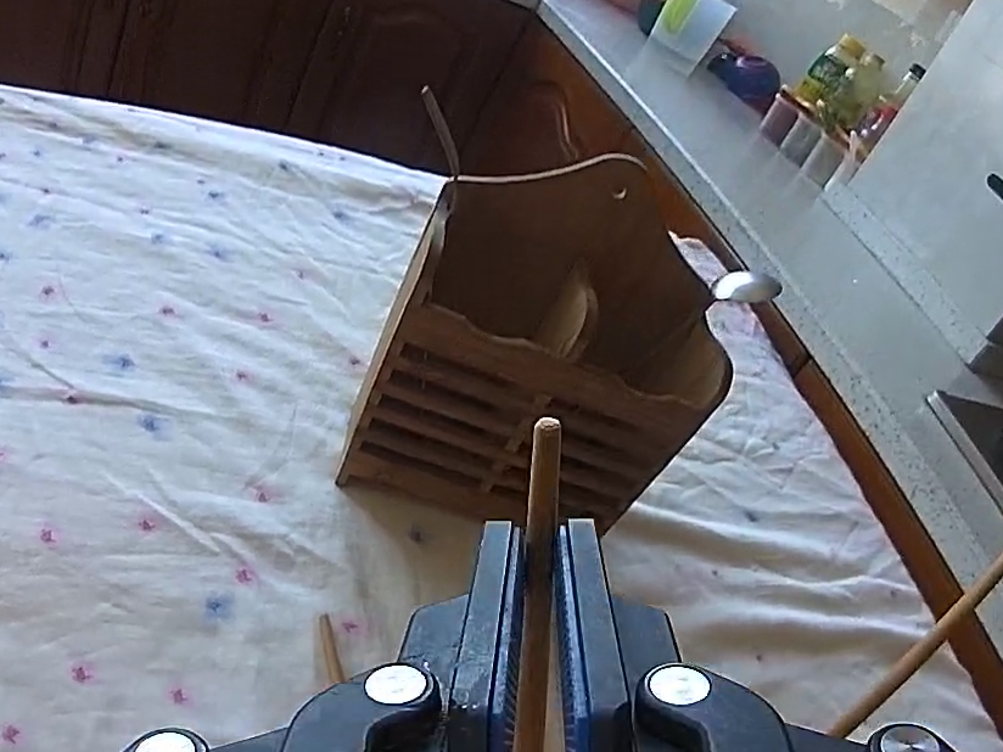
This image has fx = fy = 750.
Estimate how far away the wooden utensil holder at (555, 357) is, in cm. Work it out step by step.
Actual size ≈ 15.1 cm
Edge pixels: (397, 293), (725, 396)
Apparent size = √((725 − 397)² + (396 − 293)²) = 344 px
Depth = focal length × actual size / apparent size = 750 × 15.1 / 344 = 32.9 cm
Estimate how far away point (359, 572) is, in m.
0.33
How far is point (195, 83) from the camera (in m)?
1.21
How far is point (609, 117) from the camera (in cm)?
104.9
